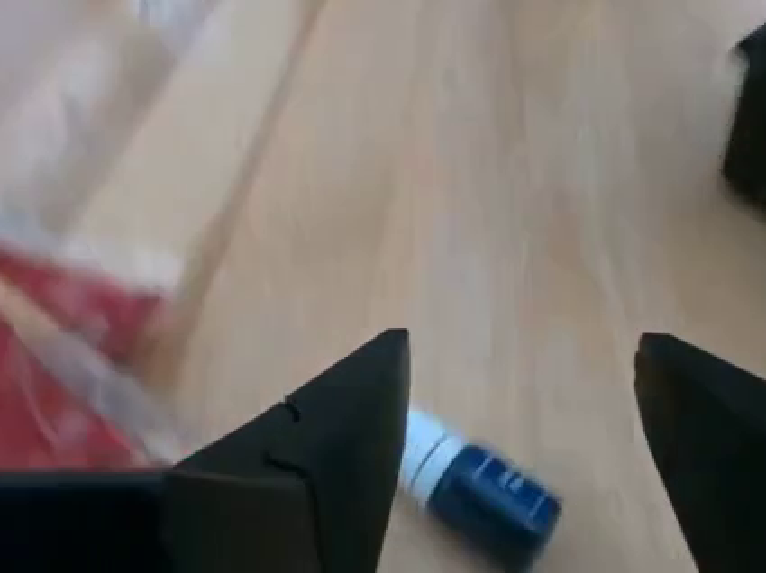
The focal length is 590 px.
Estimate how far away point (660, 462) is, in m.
0.10
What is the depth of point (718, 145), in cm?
23.0
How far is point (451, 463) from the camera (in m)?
0.12
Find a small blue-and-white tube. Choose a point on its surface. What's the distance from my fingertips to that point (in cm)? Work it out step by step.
Where the fingertips would meet: pixel (520, 352), depth ≈ 10.9 cm
Small blue-and-white tube: pixel (471, 478), depth ≈ 12.1 cm
Forward = object depth - fingertip depth = 12.1 - 10.9 = 1.2 cm
Right of the fingertips ≈ -0.9 cm
Down from the fingertips ≈ 2.9 cm
Straight-line distance = √(forward² + right² + down²) = √(1.2² + (-0.9)² + 2.9²) = 3.3 cm
